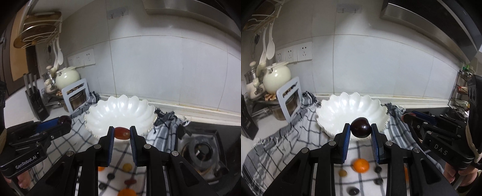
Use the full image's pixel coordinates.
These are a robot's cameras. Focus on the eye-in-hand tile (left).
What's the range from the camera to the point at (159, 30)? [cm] 27.0 cm
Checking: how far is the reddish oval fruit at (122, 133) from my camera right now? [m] 0.125 m
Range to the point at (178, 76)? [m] 0.336 m
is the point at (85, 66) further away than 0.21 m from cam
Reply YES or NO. YES
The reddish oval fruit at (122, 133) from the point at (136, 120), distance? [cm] 28.2 cm
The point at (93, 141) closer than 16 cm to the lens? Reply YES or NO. NO
